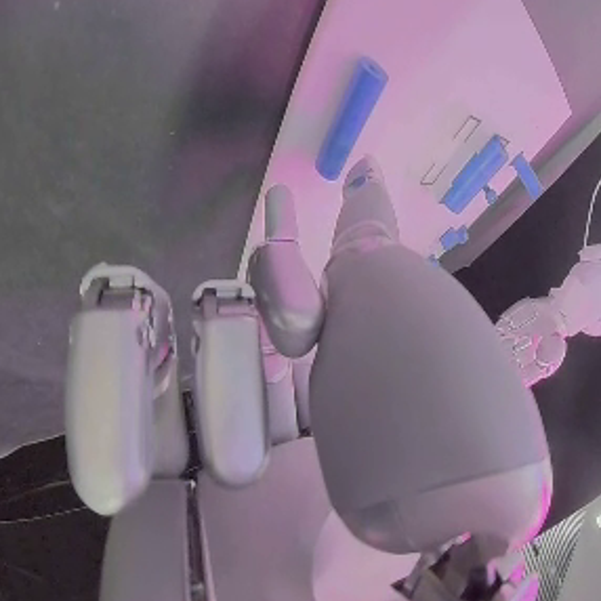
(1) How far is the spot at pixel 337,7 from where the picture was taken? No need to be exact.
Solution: about 79 millimeters
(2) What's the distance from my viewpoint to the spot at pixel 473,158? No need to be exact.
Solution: about 172 millimeters
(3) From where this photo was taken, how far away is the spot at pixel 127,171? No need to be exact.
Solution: about 103 millimeters
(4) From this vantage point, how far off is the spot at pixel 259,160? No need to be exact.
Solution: about 132 millimeters
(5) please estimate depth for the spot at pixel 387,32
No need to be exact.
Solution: about 93 millimeters
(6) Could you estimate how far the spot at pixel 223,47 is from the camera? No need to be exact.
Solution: about 82 millimeters
